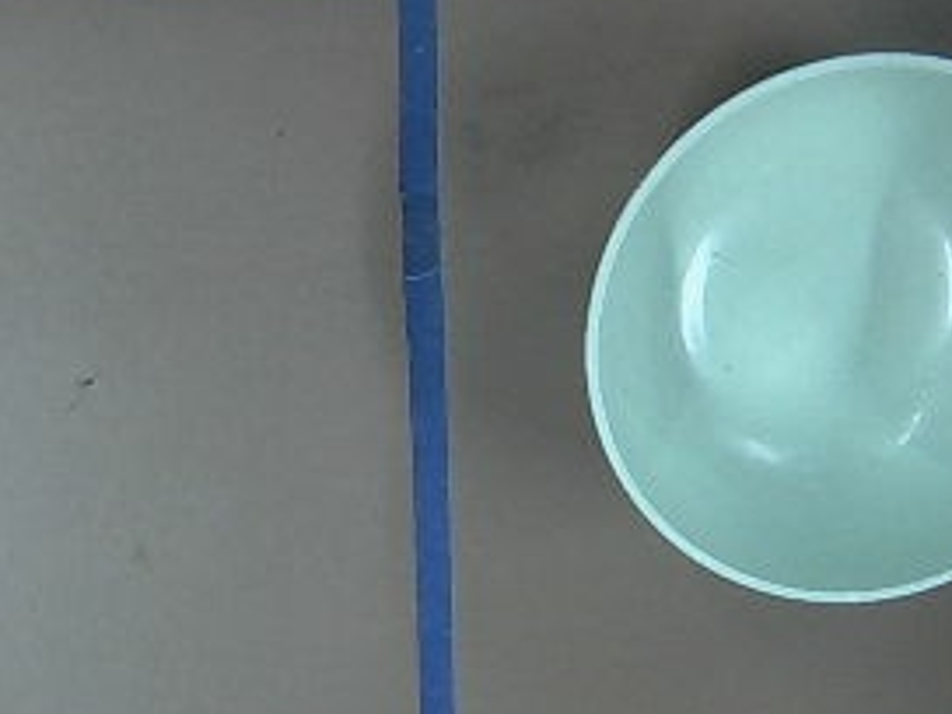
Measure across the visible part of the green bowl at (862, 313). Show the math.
Actual size ≈ 13.3 cm
Opposite edges: (862, 57), (862, 600)
Apparent size = 600 - 57 = 543 px
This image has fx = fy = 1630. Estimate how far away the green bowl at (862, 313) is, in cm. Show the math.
Depth = focal length * actual size / apparent size = 1630 * 13.3 / 543 = 39.9 cm
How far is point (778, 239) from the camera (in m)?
0.433
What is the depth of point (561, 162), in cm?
43.3
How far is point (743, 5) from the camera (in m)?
0.422
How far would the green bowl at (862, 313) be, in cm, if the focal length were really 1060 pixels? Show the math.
Depth = focal length * actual size / apparent size = 1060 * 13.3 / 543 = 26.0 cm
